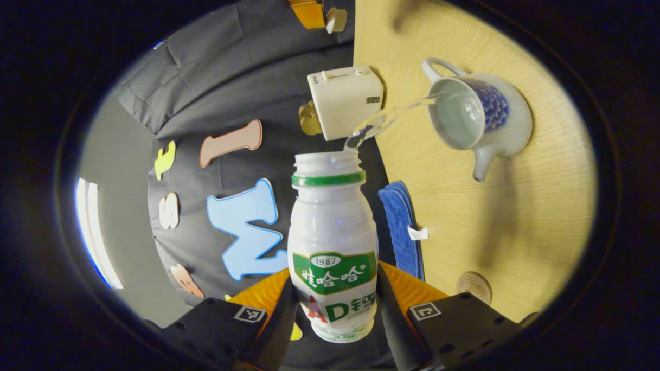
Of the two, the surface at (279, 182) and the surface at (339, 104), the farther is the surface at (279, 182).
From the surface at (209, 265) to the surface at (277, 97) it is 833 mm.
Seen from the camera, the surface at (309, 118) lies at a depth of 442 mm.
The actual distance between the surface at (193, 194) and the surface at (309, 118) is close to 587 mm.
The Euclidean distance from the surface at (279, 182) to the surface at (339, 104) measures 329 mm.
Between the surface at (193, 194) and the surface at (476, 158), the object deeper in the scene is the surface at (193, 194).
The depth of the surface at (277, 97) is 570 mm.
